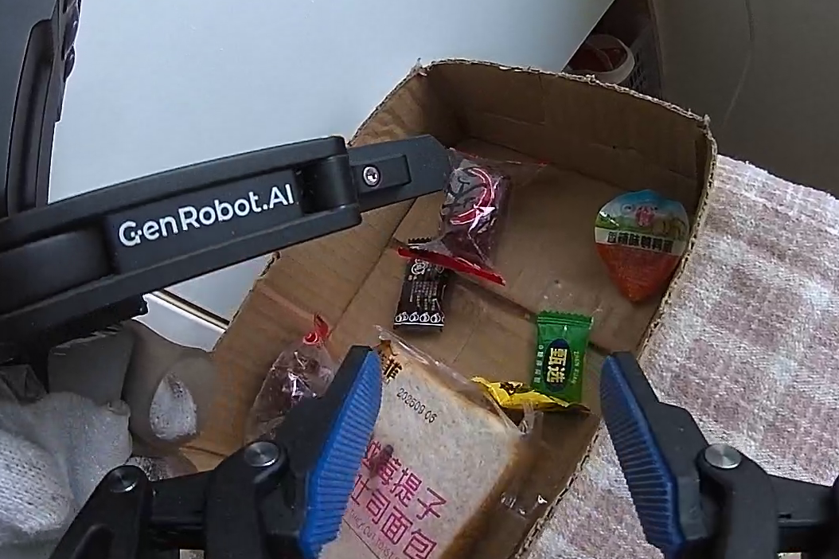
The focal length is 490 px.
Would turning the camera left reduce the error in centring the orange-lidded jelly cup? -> no
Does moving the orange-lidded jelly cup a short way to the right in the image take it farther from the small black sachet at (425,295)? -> yes
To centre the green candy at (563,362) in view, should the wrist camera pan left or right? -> right
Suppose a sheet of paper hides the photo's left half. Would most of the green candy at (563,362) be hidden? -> no
